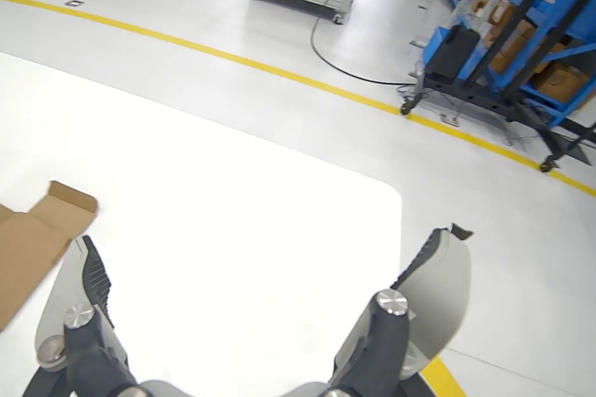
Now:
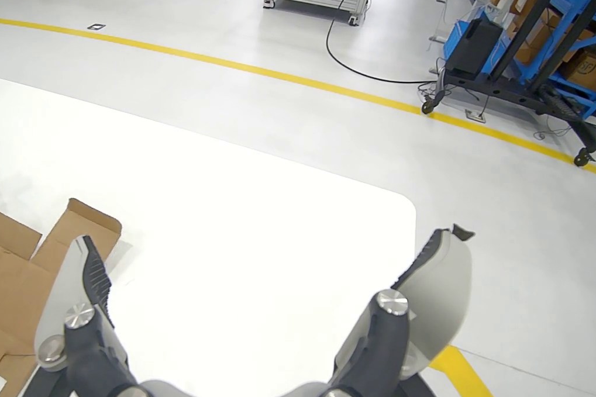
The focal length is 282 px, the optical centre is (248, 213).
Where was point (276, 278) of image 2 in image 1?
[262, 260]
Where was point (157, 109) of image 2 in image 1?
[136, 92]
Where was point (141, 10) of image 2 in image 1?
out of view
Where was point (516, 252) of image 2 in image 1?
[483, 250]
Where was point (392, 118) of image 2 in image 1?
[372, 117]
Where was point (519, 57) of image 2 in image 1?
[494, 66]
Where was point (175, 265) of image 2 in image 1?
[155, 244]
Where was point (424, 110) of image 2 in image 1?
[402, 111]
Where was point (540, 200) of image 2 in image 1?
[507, 202]
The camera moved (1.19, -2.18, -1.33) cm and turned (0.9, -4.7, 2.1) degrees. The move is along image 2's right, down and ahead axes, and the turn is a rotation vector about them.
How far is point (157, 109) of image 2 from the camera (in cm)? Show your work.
In image 1: (136, 92)
Lens distortion: small
With the camera's turn undone = (136, 92) rotated by (-0.9, 4.7, -2.1) degrees = (159, 104)
Parallax in y = 104 - 109 = -5 px, too small to triangulate
Estimated depth: about 153.8 cm
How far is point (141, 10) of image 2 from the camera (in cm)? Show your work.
In image 1: out of view, so can't triangulate
Estimated depth: about 232.9 cm
